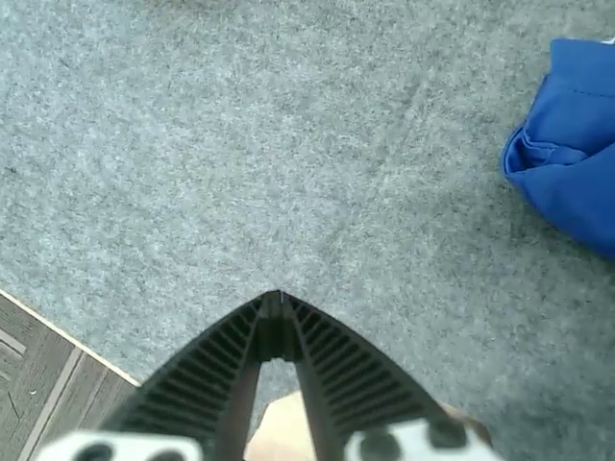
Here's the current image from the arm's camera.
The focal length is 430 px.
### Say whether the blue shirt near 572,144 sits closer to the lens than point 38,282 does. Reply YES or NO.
YES

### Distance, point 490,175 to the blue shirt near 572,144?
In the real scene, point 490,175 and the blue shirt near 572,144 are separated by 41 mm, point to point.

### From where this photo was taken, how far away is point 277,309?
Point 277,309 appears at a camera distance of 124 mm.

